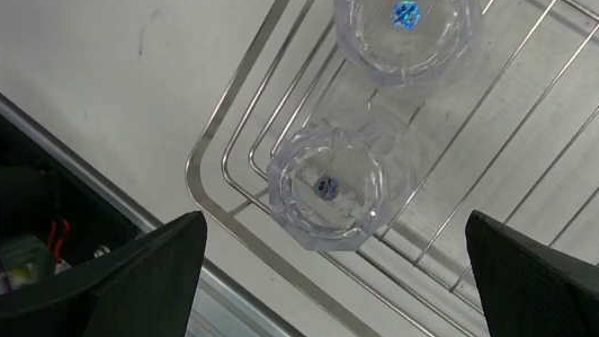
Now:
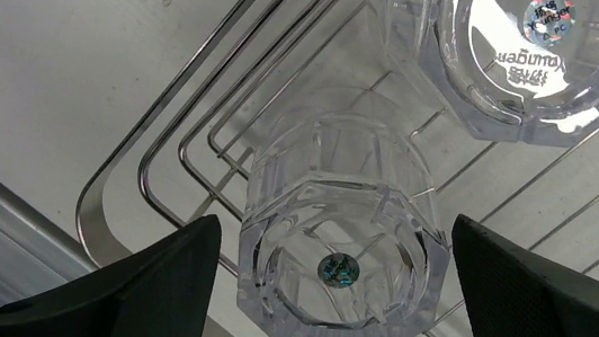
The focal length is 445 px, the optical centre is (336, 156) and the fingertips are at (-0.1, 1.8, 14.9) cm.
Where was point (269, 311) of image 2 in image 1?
[289, 219]
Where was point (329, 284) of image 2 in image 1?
[323, 198]
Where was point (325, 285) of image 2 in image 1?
[321, 199]
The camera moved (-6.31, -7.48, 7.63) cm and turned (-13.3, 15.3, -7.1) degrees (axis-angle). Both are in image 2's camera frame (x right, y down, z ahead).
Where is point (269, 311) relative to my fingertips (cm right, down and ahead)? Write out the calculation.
Match in image 1: (289, 219)
Lens distortion: small
Corrected for the turn = (289, 219) rotated by (13.3, -15.3, 7.1) degrees = (161, 101)
Shift in y = 101 - 311 = -210 px
Pixels from centre = 101 - 156 = -55 px
Depth = (focal length × move down - pixels from centre × move ahead) / shift = (445 × (-7.48) - (-55) × 7.63) / (-210) = (-3328.6 - (-419.65)) / (-210) = -2908.95 / (-210) = 13.9 cm
Right of the camera = (x - centre x) × depth / focal length = (269 - 336) × 13.9 / 445 = -2.1 cm
Down from the camera = (y - centre y) × depth / focal length = (311 - 156) × 13.9 / 445 = 4.8 cm
From the fingertips = (right, down, depth) - fingertips = (-2.1, 4.8, 13.9) - (-0.1, 1.8, 14.9) = (-2.0, 3.0, -1.0) cm
Between the fingers? maybe
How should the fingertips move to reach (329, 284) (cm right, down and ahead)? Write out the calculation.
Match in image 1: (323, 198)
Lens distortion: small
Corrected for the turn = (323, 198) rotated by (13.3, -15.3, 7.1) degrees = (201, 84)
Shift in y = 84 - 284 = -200 px
Pixels from centre = 84 - 156 = -72 px
Depth = (focal length × move down - pixels from centre × move ahead) / shift = (445 × (-7.48) - (-72) × 7.63) / (-200) = (-3328.6 - (-549.36)) / (-200) = -2779.24 / (-200) = 13.9 cm
Right of the camera = (x - centre x) × depth / focal length = (329 - 336) × 13.9 / 445 = -0.2 cm
Down from the camera = (y - centre y) × depth / focal length = (284 - 156) × 13.9 / 445 = 4.0 cm
From the fingertips = (right, down, depth) - fingertips = (-0.2, 4.0, 13.9) - (-0.1, 1.8, 14.9) = (-0.1, 2.2, -1.0) cm
Between the fingers? yes
